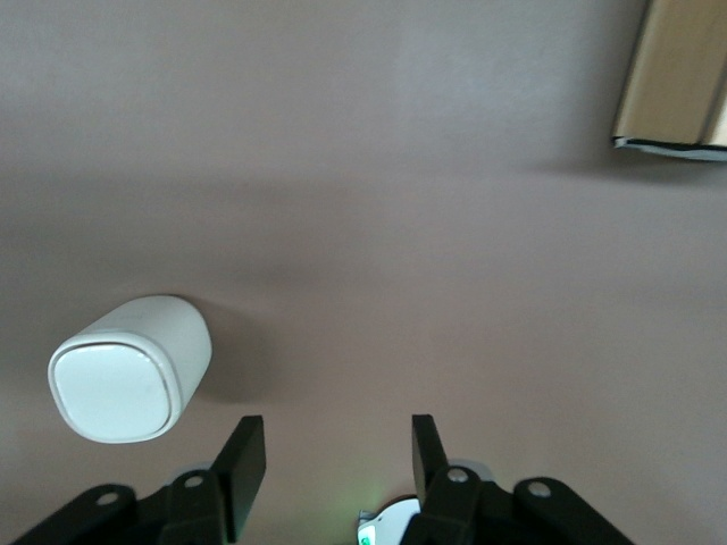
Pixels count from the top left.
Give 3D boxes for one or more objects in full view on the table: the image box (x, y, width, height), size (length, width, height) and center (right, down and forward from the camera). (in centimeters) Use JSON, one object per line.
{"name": "white plastic device", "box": [48, 295, 163, 148], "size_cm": [13.3, 12.8, 13.7], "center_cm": [-25.7, 9.9, 51.7]}

